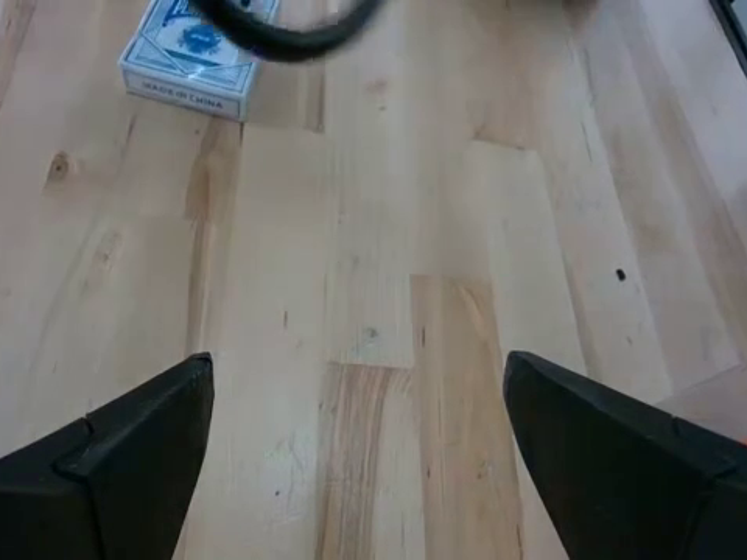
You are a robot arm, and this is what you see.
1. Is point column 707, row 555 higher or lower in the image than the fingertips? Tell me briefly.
In the image, point column 707, row 555 appears lower than the fingertips.
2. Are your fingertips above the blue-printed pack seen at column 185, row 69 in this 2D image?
No.
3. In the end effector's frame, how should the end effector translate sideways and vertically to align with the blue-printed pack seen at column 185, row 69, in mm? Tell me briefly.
Shift 77 millimeters to the left and 71 millimeters up.
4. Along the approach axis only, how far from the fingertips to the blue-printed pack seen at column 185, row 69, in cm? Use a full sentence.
Depth-wise, along the approach, the blue-printed pack seen at column 185, row 69 lies in front of the fingers by 17.7 centimeters.
